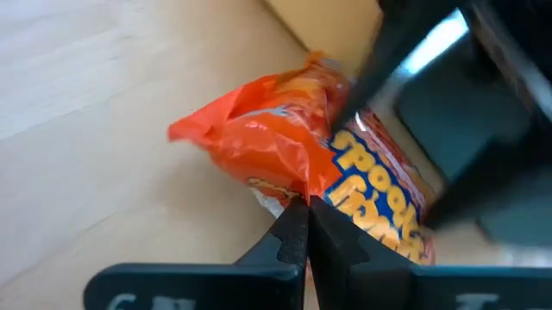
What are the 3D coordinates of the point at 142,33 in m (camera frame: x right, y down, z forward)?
(-0.071, -0.066, 0.146)

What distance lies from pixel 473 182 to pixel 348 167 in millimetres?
75

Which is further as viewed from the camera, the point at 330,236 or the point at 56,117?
the point at 56,117

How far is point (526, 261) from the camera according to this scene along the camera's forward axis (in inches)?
9.68

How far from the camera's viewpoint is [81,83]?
0.404ft

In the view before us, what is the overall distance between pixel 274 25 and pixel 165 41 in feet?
0.27

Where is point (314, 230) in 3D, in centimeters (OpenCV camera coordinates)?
(1.1, 2.2, 8.6)

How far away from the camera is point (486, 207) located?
138 mm

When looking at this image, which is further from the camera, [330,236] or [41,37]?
[41,37]

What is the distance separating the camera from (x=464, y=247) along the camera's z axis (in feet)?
0.77

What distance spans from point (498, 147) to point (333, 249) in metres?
0.15

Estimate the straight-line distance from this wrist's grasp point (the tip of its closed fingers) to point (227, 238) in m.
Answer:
0.05

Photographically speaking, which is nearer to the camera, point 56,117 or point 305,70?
point 56,117

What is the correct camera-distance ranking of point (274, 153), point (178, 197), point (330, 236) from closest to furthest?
point (330, 236), point (274, 153), point (178, 197)

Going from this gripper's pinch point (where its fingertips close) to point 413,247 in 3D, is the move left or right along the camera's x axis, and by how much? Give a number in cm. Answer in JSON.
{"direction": "right", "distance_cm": 5.5}

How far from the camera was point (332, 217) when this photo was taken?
85 mm

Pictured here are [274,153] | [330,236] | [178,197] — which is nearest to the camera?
[330,236]

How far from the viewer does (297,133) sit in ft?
0.37

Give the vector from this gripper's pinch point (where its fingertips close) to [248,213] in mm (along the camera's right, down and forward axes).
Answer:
(-26, 10, 36)

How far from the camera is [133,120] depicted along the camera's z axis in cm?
13.0

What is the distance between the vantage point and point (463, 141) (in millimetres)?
207

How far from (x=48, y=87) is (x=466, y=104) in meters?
0.24

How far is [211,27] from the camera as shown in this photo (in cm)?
17.0

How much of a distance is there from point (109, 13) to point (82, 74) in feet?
0.13

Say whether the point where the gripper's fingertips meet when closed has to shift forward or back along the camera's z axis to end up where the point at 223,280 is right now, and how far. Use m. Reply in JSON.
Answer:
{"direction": "back", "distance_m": 0.074}

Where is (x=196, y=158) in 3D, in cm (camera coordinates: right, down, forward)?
(-4.1, 0.0, 14.0)

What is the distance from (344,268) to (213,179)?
95 millimetres
